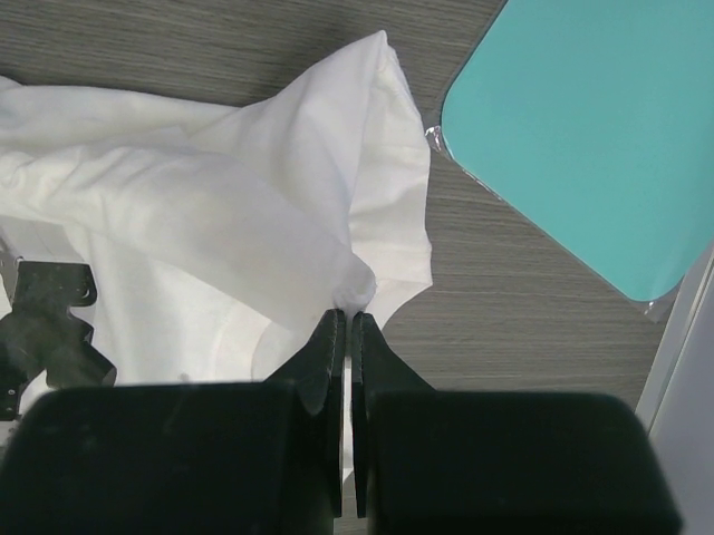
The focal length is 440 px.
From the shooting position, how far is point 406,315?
30.2 cm

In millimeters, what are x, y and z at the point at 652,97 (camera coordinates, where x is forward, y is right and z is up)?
(294, 200, 115)

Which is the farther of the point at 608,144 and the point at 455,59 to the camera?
the point at 608,144

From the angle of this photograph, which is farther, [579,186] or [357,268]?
[579,186]

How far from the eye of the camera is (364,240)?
0.263 m

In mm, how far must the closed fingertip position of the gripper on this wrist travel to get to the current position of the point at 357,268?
21

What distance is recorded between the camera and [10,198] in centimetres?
20.7

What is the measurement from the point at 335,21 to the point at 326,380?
216mm

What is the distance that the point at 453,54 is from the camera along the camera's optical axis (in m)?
0.255

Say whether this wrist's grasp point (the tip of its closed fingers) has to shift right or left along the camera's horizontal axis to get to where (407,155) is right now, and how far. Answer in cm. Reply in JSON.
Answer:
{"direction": "right", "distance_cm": 3.1}

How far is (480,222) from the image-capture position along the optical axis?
0.964ft

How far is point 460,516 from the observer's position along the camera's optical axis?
0.029 metres

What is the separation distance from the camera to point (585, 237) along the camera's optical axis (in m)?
0.317

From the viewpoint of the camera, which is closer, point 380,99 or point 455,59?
point 380,99

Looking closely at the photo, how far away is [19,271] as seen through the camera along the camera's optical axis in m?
0.234

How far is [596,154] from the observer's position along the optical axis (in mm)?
298

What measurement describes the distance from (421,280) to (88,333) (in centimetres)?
20.2

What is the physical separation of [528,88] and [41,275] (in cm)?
30.5

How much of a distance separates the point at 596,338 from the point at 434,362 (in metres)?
0.140

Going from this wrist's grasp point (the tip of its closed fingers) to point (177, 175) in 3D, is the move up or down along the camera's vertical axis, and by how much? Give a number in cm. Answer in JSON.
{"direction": "up", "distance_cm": 6.1}

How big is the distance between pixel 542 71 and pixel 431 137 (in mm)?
83

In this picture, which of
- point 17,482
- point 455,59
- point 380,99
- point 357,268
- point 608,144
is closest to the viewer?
point 17,482

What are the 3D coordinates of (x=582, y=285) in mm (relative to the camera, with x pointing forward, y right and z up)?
(331, 171, -14)

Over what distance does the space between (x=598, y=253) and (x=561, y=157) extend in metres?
0.083

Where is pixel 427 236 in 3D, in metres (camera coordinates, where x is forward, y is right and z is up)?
(0.288, 0.045, 0.020)

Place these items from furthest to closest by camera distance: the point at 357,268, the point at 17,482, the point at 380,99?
the point at 380,99, the point at 357,268, the point at 17,482

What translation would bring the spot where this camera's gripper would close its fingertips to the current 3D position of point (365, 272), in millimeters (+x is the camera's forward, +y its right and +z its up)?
(6, 5, 16)
